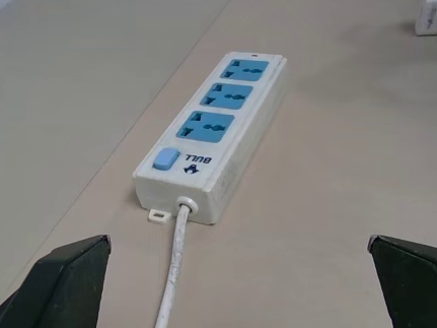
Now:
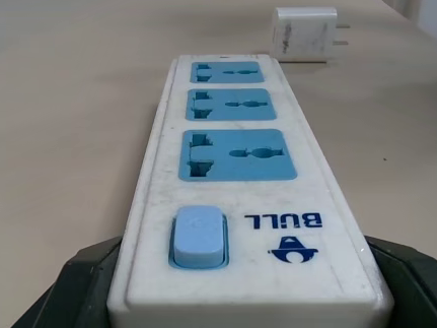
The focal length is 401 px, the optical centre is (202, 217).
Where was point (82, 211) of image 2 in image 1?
[307, 144]
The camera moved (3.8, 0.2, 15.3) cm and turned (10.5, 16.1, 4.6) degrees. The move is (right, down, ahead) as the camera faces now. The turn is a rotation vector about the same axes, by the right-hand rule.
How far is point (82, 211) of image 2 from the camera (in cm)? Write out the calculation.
Match in image 1: (307, 144)
Lens distortion: small
Corrected for the turn = (307, 144) rotated by (-10.5, -16.1, -4.6) degrees = (188, 216)
Shift in x = 188 − 82 = 106 px
Pixels from centre = 188 − 202 = -14 px
Depth = (focal length × move right − pixels from centre × move ahead) ÷ shift = (401 × 3.8 − (-14) × 15.3) ÷ 106 = (1523.8 − (-214.2)) ÷ 106 = 1738 ÷ 106 = 16.4 cm
